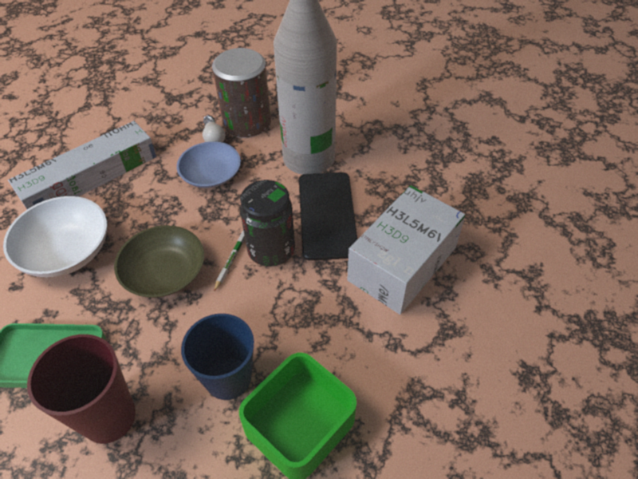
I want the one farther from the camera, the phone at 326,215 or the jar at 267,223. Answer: My answer is the phone.
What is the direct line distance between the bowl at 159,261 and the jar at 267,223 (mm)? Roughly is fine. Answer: About 163 mm.
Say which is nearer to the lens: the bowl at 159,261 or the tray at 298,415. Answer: Going with the tray.
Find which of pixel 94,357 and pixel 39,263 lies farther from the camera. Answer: Pixel 39,263, it's more distant.
